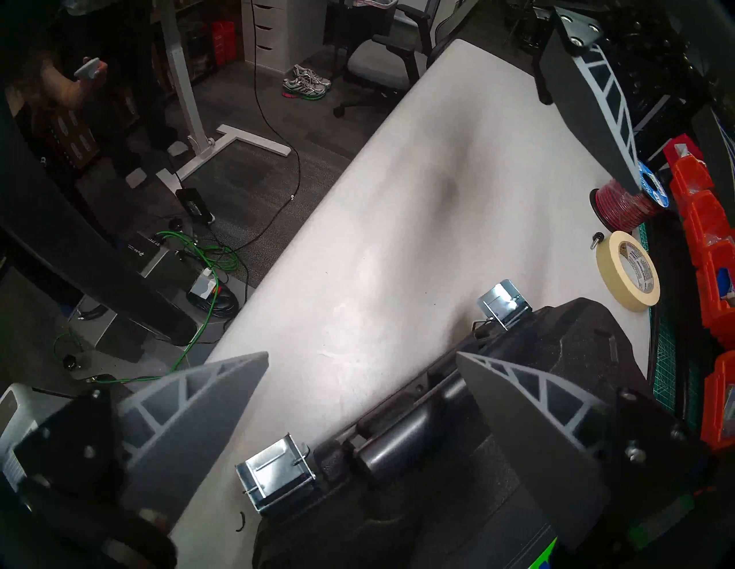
> which is deeper the black handle at pixel (401, 432) or pixel (378, 63)
Pixel (378, 63)
> which is deeper pixel (332, 449) or pixel (430, 292)
Pixel (430, 292)
> which is deeper pixel (264, 165) or pixel (506, 163)
Pixel (264, 165)
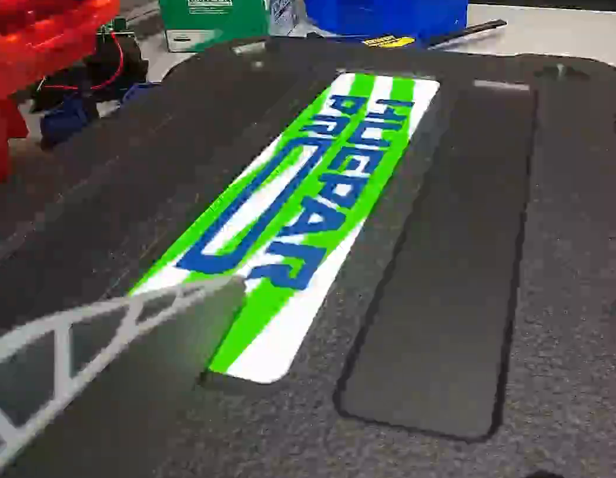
> which is deeper pixel (171, 231) or the tissue box at pixel (225, 10)
The tissue box at pixel (225, 10)
> which is deeper pixel (226, 29) or pixel (165, 474)
Pixel (226, 29)
> which is deeper pixel (335, 158) or pixel (473, 404)
Pixel (335, 158)
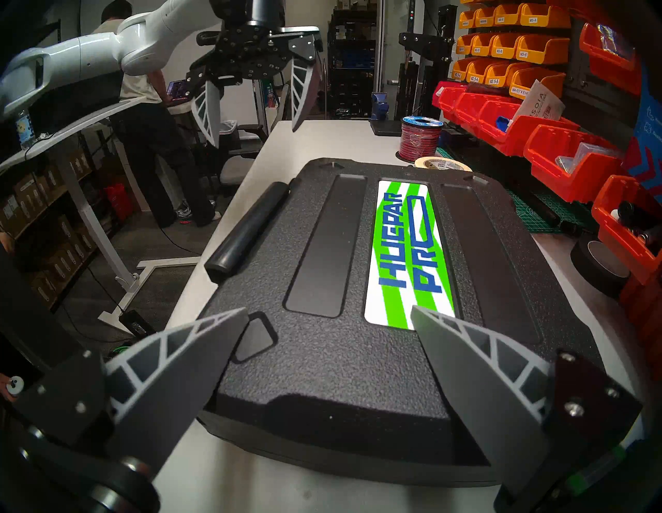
> which is deeper the tool box at pixel (322, 376) or pixel (137, 232)
Pixel (137, 232)
> which is deeper pixel (126, 407) or pixel (393, 390)
Pixel (393, 390)
> which is deeper pixel (119, 433) or pixel (540, 108)
Pixel (540, 108)
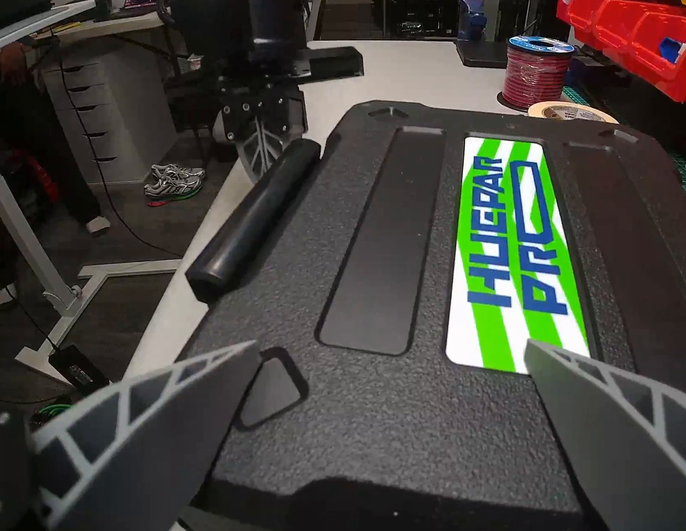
> which is deeper pixel (405, 388) or the lid at pixel (382, 254)
The lid at pixel (382, 254)
> which is deeper pixel (98, 271) or pixel (513, 17)
Pixel (98, 271)
> which is deeper pixel (417, 431) or pixel (159, 230)
Pixel (159, 230)
